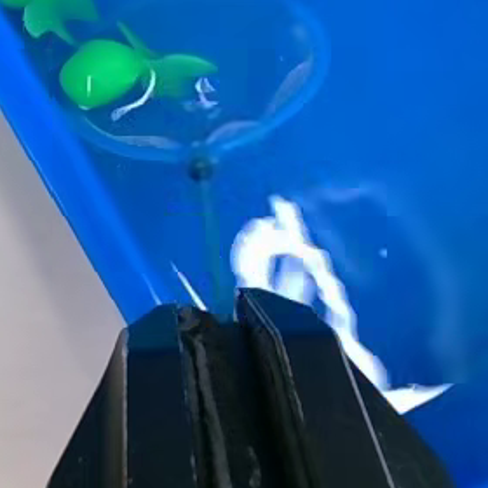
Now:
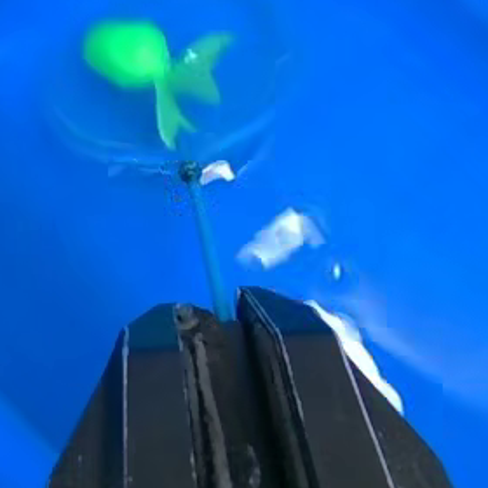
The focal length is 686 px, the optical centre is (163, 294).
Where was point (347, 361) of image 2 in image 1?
on the gripper
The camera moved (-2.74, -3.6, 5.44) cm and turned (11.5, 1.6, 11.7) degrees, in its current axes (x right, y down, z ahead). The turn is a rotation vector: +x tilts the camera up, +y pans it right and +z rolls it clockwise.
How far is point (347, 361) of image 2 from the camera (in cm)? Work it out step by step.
In image 1: it moves with the camera, so can't triangulate
Depth by eye ≈ 7.0 cm
